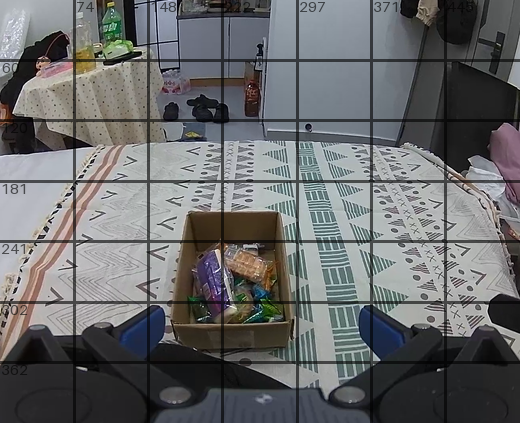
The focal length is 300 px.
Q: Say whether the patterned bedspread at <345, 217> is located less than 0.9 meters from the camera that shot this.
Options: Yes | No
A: Yes
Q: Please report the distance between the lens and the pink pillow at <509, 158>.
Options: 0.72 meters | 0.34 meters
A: 0.72 meters
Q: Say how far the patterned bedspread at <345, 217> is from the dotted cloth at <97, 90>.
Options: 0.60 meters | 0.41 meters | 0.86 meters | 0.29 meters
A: 0.86 meters
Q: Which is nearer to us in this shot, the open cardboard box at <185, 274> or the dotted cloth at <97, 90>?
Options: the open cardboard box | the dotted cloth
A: the open cardboard box
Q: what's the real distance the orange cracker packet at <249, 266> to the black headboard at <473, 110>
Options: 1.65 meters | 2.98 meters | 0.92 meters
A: 0.92 meters
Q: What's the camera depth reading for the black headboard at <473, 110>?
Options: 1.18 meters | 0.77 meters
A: 0.77 meters
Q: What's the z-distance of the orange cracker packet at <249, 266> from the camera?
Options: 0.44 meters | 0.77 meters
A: 0.44 meters
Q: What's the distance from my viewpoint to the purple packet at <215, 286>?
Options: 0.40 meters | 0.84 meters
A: 0.40 meters
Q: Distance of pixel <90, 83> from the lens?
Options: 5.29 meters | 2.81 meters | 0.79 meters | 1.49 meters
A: 0.79 meters
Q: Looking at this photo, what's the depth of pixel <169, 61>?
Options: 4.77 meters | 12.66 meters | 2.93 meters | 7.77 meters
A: 2.93 meters
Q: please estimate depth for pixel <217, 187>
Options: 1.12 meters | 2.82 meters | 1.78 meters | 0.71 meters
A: 0.71 meters
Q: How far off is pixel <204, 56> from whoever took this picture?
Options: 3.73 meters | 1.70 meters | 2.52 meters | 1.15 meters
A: 2.52 meters
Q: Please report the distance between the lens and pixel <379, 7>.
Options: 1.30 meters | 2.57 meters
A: 1.30 meters
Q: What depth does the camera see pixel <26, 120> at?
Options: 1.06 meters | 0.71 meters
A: 1.06 meters
